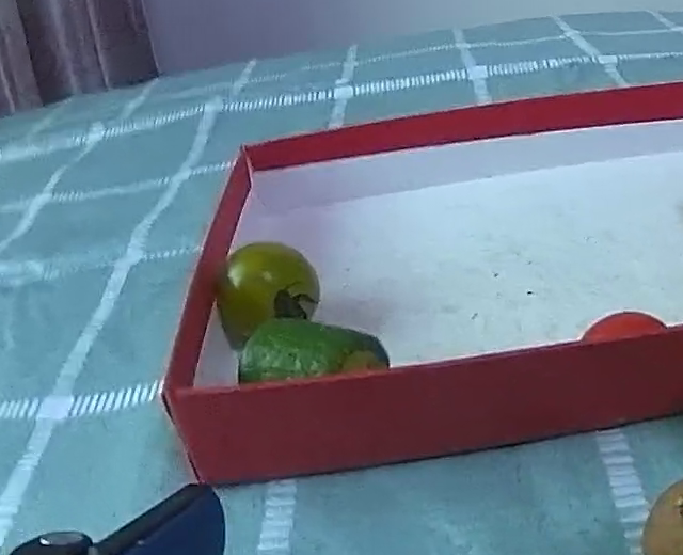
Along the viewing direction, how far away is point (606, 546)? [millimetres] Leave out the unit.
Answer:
172
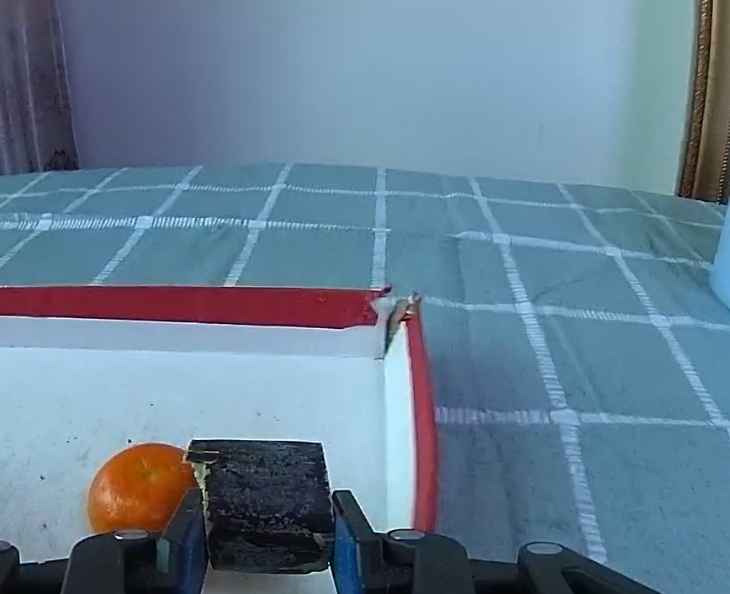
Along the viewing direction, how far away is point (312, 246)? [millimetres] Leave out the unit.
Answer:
440
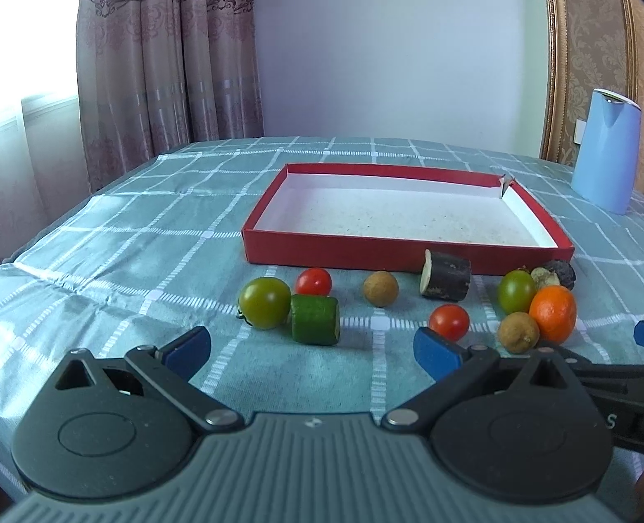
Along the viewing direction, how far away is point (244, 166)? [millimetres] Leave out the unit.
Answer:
512
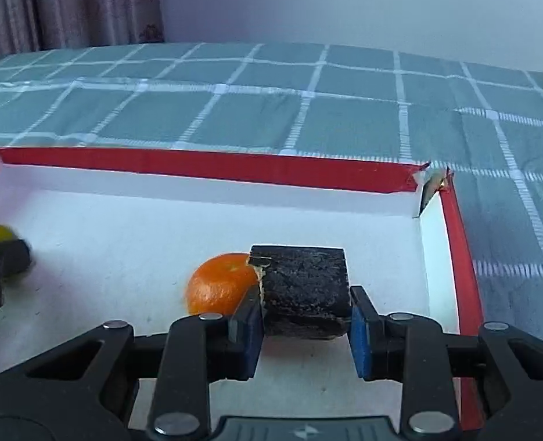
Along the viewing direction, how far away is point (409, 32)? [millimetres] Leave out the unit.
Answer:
930
